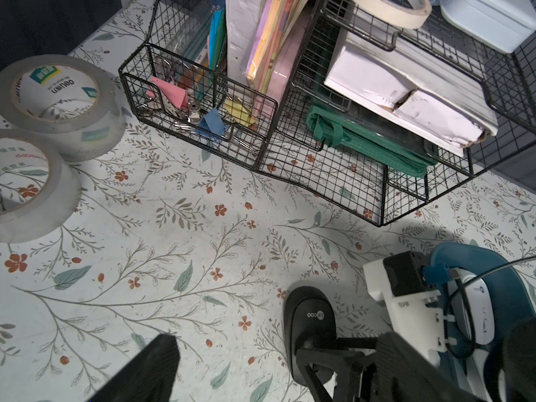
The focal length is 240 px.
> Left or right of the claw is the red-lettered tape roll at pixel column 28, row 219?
left
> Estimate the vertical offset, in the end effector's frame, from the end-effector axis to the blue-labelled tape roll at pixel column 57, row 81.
up: 90mm
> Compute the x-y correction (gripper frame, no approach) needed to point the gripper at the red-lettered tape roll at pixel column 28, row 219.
left: 232mm, down: 21mm
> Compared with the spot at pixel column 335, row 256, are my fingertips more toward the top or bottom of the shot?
bottom
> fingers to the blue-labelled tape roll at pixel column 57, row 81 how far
393mm
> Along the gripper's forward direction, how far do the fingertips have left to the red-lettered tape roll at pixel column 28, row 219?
134mm
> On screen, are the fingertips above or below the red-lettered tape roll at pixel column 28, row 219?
below
